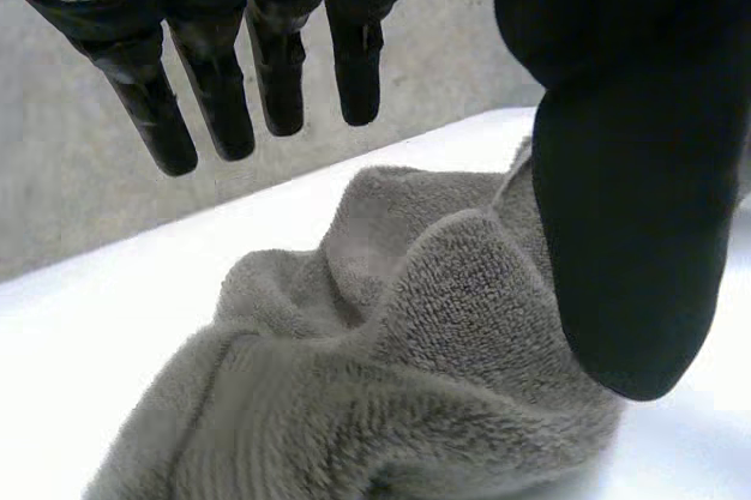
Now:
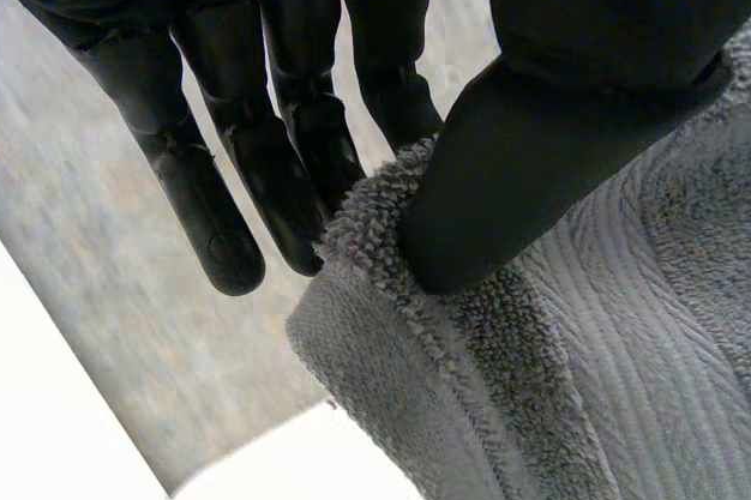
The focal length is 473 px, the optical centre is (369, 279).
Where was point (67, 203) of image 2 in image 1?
out of view
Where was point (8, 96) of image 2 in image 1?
out of view
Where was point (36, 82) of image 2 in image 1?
out of view
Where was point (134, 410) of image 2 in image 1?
out of view
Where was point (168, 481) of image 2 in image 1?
out of view
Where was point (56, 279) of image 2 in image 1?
out of view
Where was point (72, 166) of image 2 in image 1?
out of view
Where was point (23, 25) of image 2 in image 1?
out of view
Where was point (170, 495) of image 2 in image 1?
out of view
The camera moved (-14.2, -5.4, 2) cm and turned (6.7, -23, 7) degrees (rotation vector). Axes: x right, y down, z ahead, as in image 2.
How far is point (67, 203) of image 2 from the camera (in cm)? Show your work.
Same point in image 1: out of view, so can't triangulate
Depth by eye ≈ 63.1 cm
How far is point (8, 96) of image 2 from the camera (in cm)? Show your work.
Same point in image 1: out of view, so can't triangulate
Depth by eye ≈ 60.4 cm
